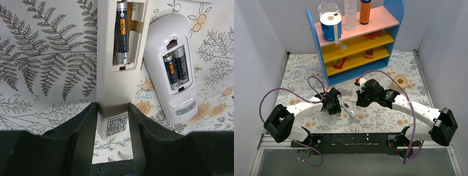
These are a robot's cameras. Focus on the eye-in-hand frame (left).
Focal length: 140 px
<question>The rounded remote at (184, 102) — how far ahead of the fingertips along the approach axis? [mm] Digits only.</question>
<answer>13</answer>
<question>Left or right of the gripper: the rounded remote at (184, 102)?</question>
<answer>right</answer>
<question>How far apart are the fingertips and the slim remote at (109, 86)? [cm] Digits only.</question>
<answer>3.2</answer>
